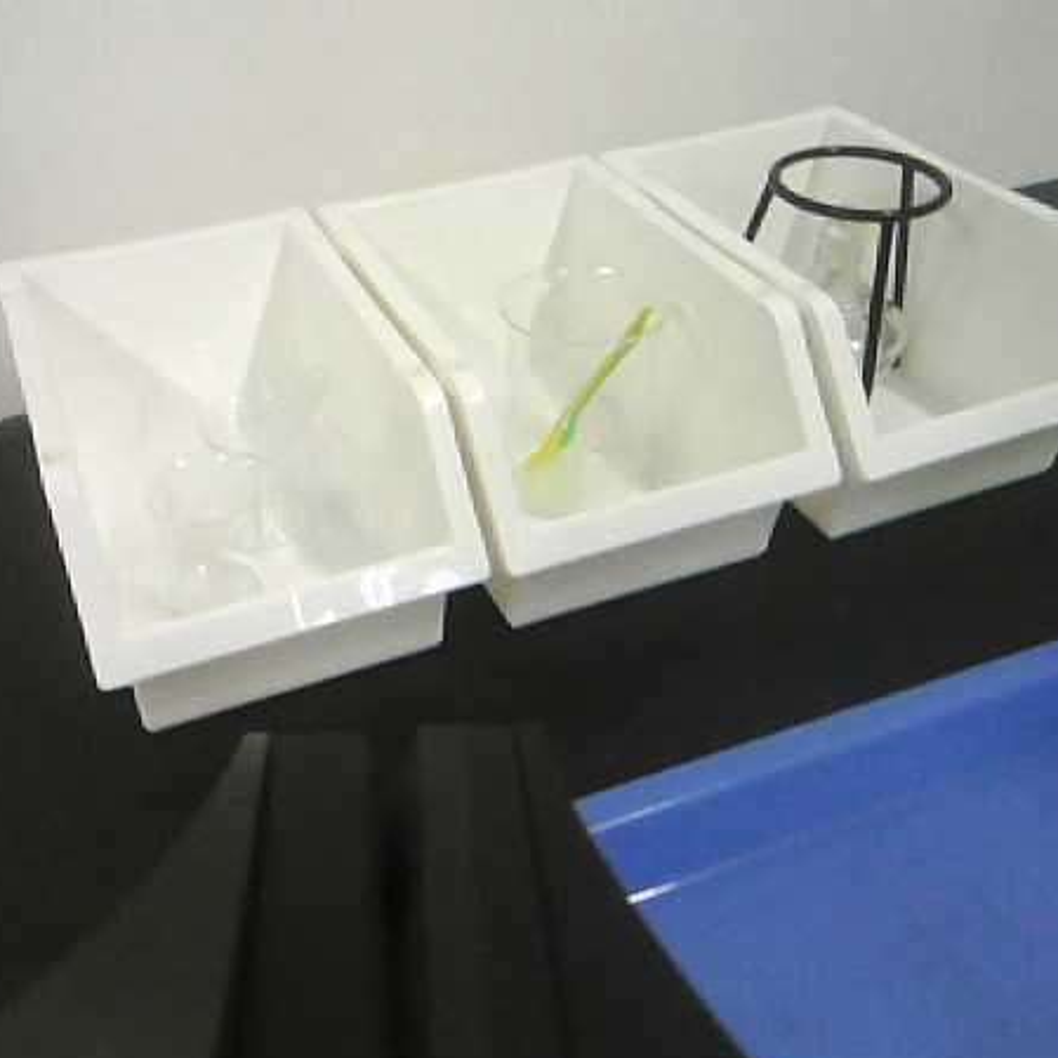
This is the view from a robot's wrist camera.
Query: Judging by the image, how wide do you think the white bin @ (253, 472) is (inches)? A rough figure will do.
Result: I'd say 6 in.
